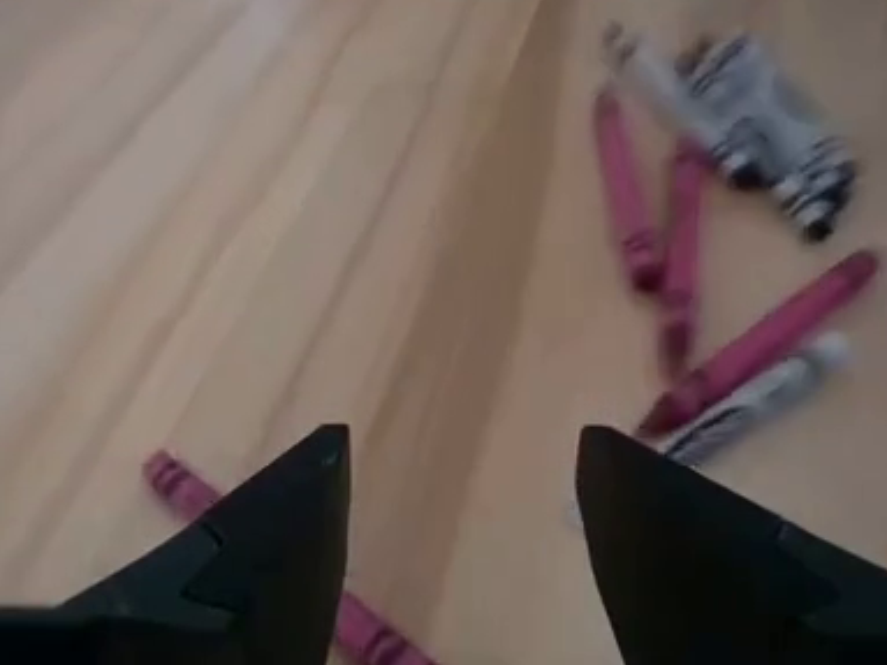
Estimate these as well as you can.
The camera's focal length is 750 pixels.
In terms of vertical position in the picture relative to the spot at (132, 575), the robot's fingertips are further up.
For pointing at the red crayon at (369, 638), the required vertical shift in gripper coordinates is down.
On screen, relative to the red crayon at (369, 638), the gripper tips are higher.
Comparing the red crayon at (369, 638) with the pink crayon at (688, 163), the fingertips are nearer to the red crayon.
